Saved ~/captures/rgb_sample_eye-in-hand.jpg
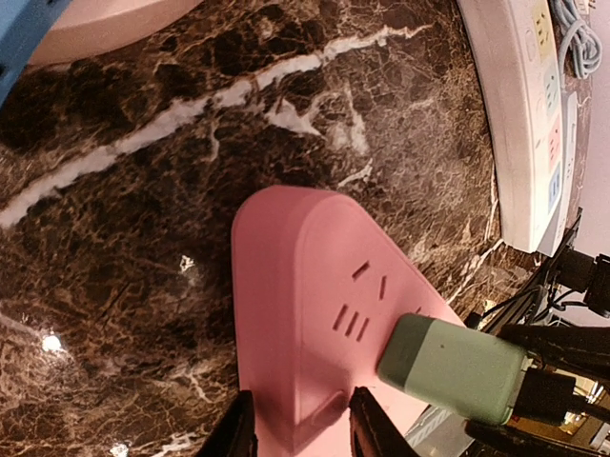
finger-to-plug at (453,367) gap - 46 mm
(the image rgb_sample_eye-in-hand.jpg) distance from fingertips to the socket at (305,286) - 44 mm
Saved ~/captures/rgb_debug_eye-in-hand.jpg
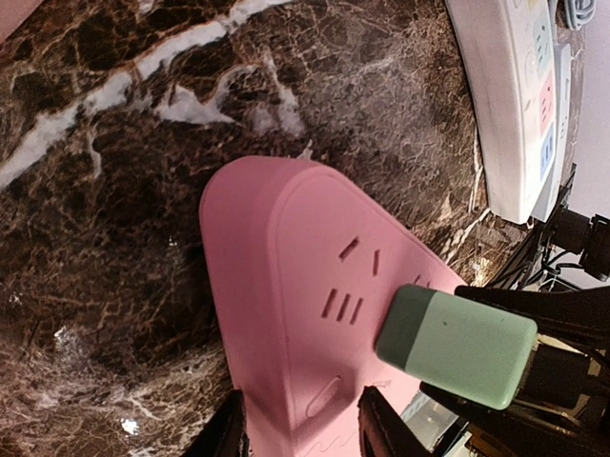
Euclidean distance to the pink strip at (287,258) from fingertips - 56 mm
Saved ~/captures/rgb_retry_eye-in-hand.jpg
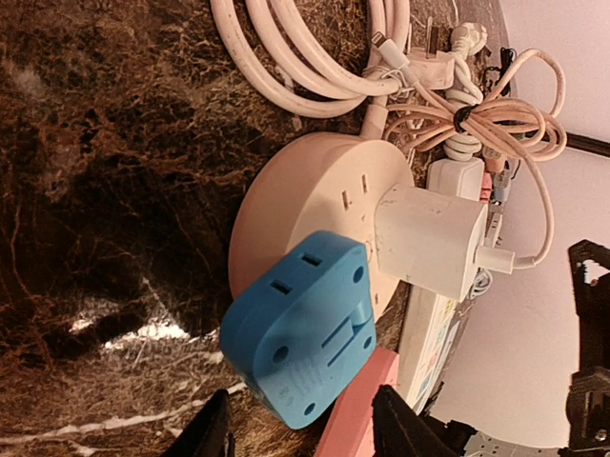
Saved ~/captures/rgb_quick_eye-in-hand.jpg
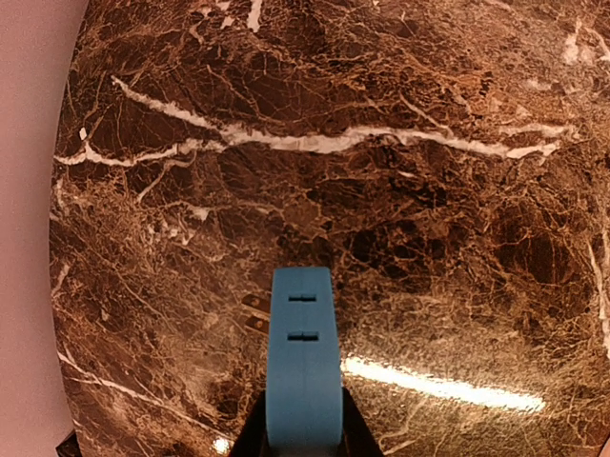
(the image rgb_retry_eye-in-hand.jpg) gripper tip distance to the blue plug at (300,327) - 27 mm
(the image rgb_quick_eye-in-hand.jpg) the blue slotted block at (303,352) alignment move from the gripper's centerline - left by 1 mm / up by 26 mm
